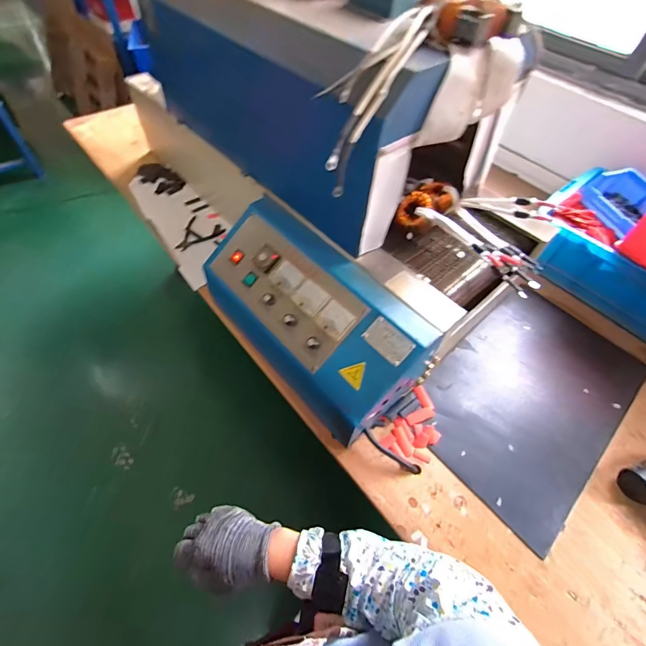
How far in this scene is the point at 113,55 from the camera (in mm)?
2114

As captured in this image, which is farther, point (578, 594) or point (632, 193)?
point (632, 193)

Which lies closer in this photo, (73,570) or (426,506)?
(426,506)

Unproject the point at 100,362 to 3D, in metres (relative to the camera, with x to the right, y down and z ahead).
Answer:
(-1.566, 0.276, 2.446)

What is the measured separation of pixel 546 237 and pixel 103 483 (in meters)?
1.639

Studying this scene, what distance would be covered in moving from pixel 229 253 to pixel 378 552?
61.7 centimetres

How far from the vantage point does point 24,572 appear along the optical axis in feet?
3.708

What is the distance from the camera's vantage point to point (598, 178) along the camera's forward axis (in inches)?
37.66

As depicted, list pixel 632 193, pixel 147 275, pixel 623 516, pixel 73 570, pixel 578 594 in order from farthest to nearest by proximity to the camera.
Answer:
pixel 147 275, pixel 73 570, pixel 632 193, pixel 623 516, pixel 578 594

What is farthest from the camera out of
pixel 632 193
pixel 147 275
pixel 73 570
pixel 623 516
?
pixel 147 275

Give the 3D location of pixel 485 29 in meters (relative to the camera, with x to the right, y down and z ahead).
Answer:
(0.230, -0.416, 0.497)

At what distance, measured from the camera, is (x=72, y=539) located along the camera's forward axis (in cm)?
122.0

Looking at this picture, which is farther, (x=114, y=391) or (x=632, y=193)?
(x=114, y=391)

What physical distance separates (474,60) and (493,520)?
77.2cm

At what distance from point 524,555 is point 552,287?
0.678 meters

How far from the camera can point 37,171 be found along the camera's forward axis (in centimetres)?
207.6

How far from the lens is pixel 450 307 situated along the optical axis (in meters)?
0.637

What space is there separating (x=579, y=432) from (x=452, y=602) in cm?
62.8

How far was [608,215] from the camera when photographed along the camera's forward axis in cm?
92.2

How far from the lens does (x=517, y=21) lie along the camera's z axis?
1.702 feet

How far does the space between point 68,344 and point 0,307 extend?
0.413 meters

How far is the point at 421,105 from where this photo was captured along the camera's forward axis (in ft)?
1.717

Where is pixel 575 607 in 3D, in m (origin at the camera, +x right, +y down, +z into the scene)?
(0.431, 0.486, 0.595)
